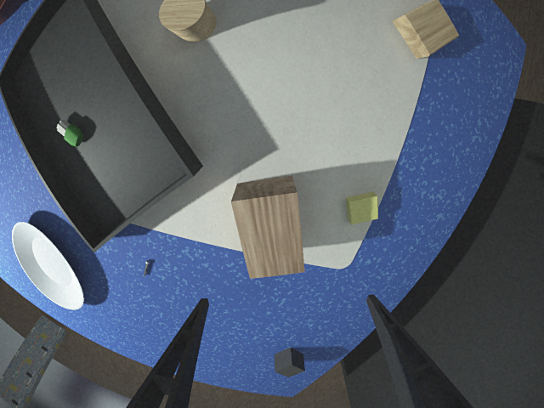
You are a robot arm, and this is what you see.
Tell me how far it is between the block at pixel (269, 226) and the plug at pixel (70, 133). No need to be exact.
8 inches
The cube at pixel (289, 362) from the bolt at pixel (146, 267), distance? No need to be exact.
9 inches
whether the cube at pixel (289, 362) is farther from the viewer than the block at pixel (269, 226)
yes
Distance of the cylinder at pixel (188, 19) from the lens? No need to be exact.
5 inches
depth from camera for the plug at pixel (70, 133)
No need to be exact.
7 inches
What's the straight distance from the point at (427, 86) over to the point at (338, 304)? No need to be exact.
10 inches
